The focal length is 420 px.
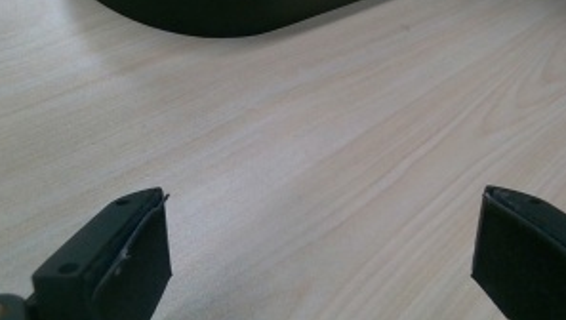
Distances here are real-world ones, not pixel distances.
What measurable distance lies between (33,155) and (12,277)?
0.046 meters

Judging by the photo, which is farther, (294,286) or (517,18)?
(517,18)

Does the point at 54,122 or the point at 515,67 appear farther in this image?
the point at 515,67

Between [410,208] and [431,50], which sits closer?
[410,208]

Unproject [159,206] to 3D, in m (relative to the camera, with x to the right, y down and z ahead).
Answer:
(-0.027, 0.010, 0.091)

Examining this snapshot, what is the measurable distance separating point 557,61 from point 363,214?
21.0 cm

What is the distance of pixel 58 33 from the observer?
18.6 cm

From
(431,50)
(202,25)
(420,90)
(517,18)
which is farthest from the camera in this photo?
(517,18)

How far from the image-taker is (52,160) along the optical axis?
0.152 metres

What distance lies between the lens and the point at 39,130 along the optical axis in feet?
0.516

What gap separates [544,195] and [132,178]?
0.199 meters

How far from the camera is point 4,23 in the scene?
0.181 meters

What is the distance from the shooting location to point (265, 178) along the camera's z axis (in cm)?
17.2

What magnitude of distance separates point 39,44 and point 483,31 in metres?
0.262

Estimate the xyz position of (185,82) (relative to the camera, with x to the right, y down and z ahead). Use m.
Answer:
(-0.044, -0.035, 0.189)

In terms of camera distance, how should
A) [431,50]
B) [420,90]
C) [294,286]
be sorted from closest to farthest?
[294,286]
[420,90]
[431,50]

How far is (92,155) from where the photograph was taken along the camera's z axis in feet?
0.517

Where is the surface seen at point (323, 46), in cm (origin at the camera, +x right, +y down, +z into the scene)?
(2.2, -6.1, 22.9)

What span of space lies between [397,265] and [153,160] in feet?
0.349

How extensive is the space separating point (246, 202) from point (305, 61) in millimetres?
91

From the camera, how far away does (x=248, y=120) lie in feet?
0.613

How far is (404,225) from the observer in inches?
6.99

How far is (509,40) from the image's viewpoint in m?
0.285
